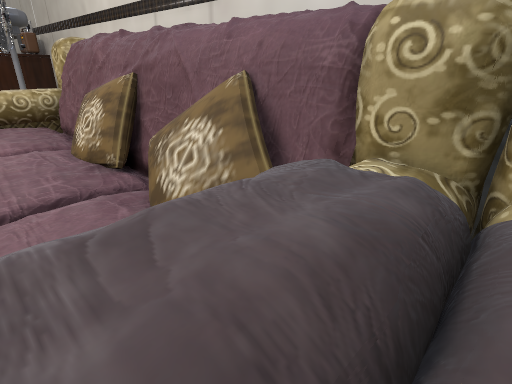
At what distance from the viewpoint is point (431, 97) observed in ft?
1.291

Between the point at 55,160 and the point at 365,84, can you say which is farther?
the point at 55,160

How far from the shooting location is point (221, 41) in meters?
0.686

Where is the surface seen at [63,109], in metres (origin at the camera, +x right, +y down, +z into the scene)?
(-0.924, -0.396, 1.380)

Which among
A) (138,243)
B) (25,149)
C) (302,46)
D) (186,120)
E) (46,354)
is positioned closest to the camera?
(46,354)

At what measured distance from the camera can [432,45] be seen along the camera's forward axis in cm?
37.8

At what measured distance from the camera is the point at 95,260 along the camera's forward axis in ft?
0.566

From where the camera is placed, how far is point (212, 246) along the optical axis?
0.592 feet

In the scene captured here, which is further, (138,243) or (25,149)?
(25,149)

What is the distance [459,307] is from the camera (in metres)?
0.207

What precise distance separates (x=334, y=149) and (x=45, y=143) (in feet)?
3.707

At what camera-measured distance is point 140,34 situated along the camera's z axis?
971mm

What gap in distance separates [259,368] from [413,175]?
0.367 metres

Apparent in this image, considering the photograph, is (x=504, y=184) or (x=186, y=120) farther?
(x=186, y=120)

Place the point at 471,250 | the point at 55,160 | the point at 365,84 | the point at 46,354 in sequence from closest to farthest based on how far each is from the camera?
the point at 46,354, the point at 471,250, the point at 365,84, the point at 55,160

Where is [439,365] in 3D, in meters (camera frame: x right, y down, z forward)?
(0.099, 0.093, 0.154)

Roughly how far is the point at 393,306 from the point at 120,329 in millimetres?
142

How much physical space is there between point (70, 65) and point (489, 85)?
1572mm

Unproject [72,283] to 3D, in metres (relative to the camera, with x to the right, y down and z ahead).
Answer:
(-0.100, 0.050, 0.157)

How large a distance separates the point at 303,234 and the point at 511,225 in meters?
0.240

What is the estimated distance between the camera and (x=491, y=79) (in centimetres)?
37.1

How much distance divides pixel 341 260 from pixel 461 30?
0.368 metres

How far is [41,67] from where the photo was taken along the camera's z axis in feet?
7.439
